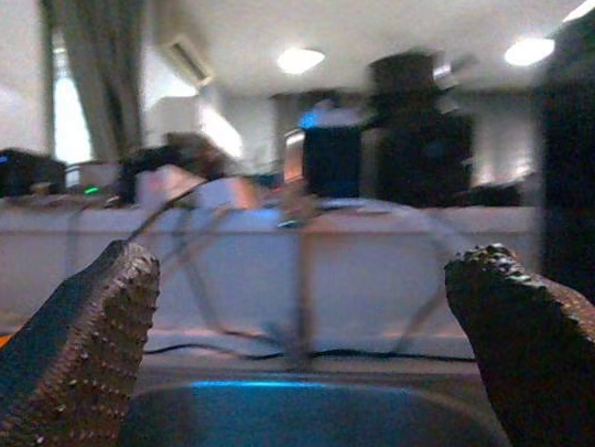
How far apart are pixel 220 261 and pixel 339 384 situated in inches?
9.33

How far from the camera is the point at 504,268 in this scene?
0.285 feet

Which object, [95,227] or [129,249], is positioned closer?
[129,249]

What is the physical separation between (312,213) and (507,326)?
0.351 metres

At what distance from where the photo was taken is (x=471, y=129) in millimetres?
689

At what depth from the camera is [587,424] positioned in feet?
0.212

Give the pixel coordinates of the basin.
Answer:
[311, 435]

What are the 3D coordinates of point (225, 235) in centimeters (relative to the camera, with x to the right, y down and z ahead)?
(-10.6, 1.7, 63.9)

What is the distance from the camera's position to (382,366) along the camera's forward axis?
2.017 feet

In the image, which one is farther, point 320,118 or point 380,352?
point 320,118

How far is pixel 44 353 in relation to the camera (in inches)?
2.32

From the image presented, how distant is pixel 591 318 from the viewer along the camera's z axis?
0.231 ft

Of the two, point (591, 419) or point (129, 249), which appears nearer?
point (591, 419)

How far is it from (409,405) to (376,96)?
1.656 feet

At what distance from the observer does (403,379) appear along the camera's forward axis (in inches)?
22.85

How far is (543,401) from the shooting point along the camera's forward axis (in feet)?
0.239

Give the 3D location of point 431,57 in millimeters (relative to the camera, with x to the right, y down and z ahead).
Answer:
(224, -279, 762)
